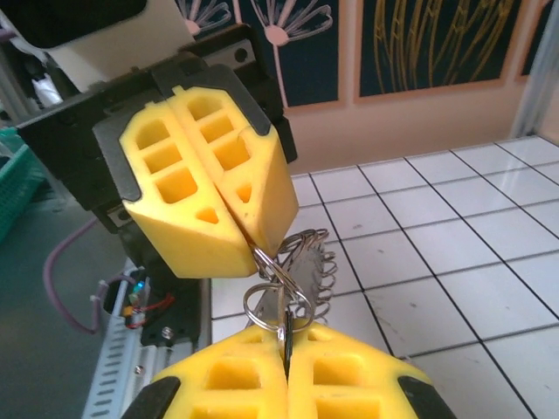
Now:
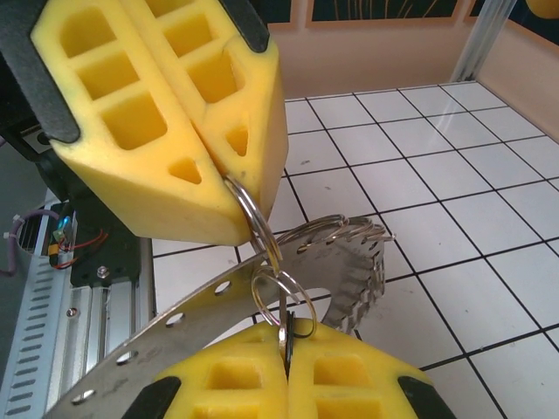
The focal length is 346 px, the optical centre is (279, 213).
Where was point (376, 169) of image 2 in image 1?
[432, 231]
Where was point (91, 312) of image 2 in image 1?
[155, 371]
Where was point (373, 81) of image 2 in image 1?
[425, 145]
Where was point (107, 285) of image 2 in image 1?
[171, 345]
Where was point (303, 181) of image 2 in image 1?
[355, 244]
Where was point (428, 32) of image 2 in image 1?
[477, 95]
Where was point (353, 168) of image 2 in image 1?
[406, 230]
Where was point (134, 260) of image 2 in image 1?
[196, 322]
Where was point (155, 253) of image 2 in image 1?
[213, 316]
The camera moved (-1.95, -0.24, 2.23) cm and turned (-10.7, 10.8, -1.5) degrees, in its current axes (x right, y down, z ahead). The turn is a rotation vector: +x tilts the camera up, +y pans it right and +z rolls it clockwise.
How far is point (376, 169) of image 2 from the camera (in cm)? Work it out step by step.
In image 1: (432, 231)
Lens distortion: small
With the camera's turn undone = (432, 231) rotated by (10.7, -10.8, 1.5) degrees = (360, 170)
Parallax in x = 360 - 376 = -16 px
Pixels from centre = 360 - 279 = 81 px
Depth = (focal length * move right - pixels from centre * move ahead) / parallax = (346 * (-1.95) - 81 * 2.23) / (-16) = (-674.7 - 180.63) / (-16) = -855.33 / (-16) = 53.5 cm
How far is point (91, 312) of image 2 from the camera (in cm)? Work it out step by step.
In image 1: (155, 371)
Lens distortion: small
With the camera's turn undone = (155, 371) rotated by (10.7, -10.8, 1.5) degrees = (83, 304)
Parallax in x = 83 - 91 = -8 px, too small to triangulate
Estimated depth: about 35.7 cm
